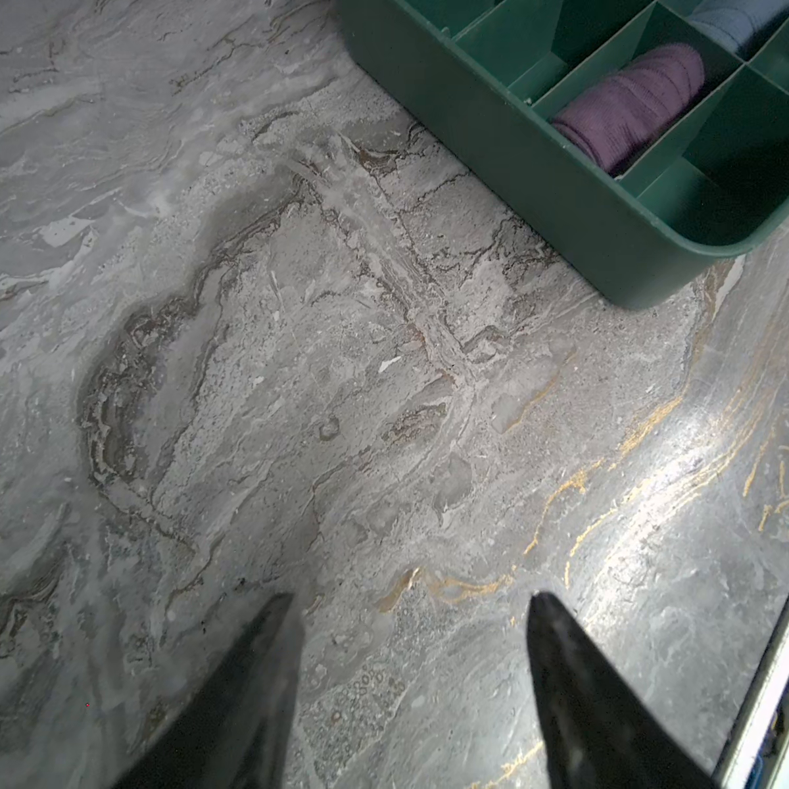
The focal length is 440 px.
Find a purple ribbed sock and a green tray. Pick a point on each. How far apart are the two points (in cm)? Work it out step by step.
Purple ribbed sock: pixel (621, 113), depth ≈ 24.5 cm
Green tray: pixel (699, 187), depth ≈ 29.1 cm
Difference in the image plane ≈ 7.6 cm
Depth difference = 29.1 - 24.5 = 4.6 cm
Total distance = sqrt(difference in the image plane^2 + depth difference^2) = sqrt(7.6^2 + 4.6^2) = 8.9 cm
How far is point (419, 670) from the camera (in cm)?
22.7
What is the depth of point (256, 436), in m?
0.263
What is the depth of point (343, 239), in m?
0.296
